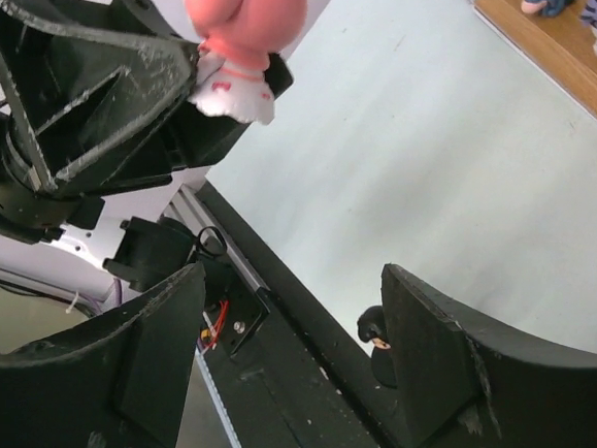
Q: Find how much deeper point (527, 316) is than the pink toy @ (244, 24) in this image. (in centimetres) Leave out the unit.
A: 16.5
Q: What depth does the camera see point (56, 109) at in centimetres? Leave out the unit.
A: 16.5
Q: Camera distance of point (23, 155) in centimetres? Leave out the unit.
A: 20.9
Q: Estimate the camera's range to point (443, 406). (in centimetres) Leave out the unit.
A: 8.8
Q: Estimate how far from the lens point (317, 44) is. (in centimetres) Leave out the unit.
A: 66.8
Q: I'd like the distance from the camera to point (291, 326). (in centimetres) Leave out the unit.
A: 43.2
